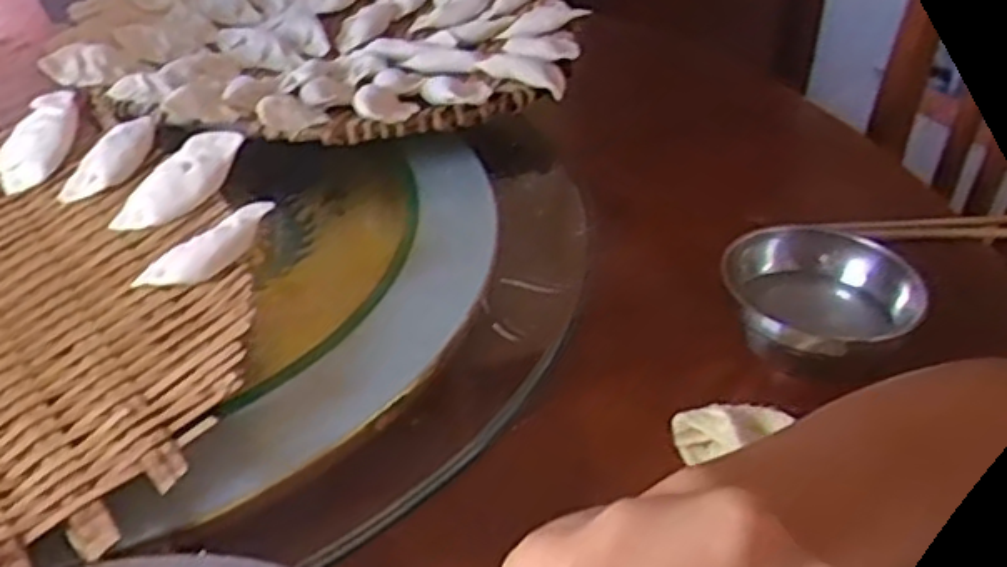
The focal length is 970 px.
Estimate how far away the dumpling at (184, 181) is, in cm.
56.2
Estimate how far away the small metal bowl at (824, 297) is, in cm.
55.4
